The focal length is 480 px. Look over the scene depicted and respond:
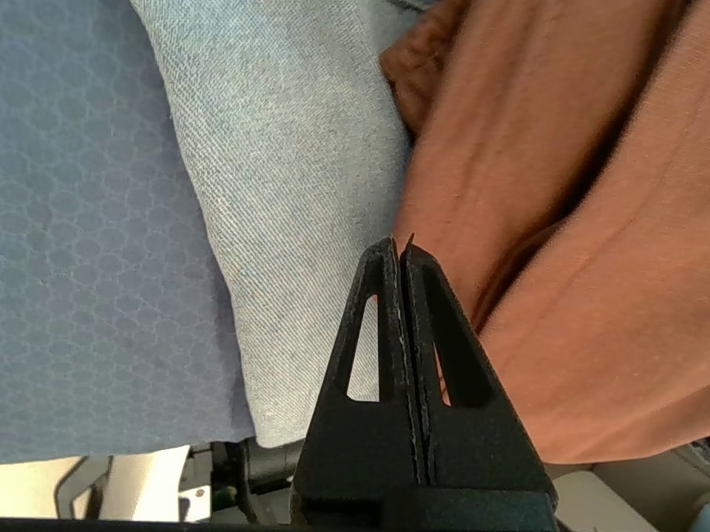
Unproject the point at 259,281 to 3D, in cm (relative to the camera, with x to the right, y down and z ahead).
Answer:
(-3.5, 0.6, 17.4)

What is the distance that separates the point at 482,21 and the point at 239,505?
0.790 meters

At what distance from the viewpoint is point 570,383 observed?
7.96 inches

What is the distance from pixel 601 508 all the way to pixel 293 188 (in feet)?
4.045

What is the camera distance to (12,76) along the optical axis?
0.129 m

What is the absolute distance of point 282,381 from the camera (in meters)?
0.206

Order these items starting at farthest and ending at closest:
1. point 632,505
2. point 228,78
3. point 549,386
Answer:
point 632,505
point 549,386
point 228,78

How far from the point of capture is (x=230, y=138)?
0.148 meters

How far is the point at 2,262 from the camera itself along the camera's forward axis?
0.479 feet

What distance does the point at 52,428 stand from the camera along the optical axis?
189mm

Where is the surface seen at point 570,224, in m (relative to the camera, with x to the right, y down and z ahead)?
(0.070, -0.013, 0.154)

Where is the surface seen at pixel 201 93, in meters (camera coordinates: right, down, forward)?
(-0.045, -0.050, 0.139)

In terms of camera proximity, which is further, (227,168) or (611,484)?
(611,484)

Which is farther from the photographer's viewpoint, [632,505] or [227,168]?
[632,505]

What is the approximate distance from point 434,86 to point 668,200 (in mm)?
86

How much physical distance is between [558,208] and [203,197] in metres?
0.118

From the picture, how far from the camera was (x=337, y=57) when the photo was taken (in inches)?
6.16

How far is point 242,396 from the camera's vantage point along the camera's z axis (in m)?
0.211

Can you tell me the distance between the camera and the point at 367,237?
0.189 m

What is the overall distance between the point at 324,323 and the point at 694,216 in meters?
0.139

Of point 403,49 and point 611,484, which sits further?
point 611,484

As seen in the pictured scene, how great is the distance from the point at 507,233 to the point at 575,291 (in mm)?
35

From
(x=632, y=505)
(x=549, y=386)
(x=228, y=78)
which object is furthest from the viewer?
(x=632, y=505)
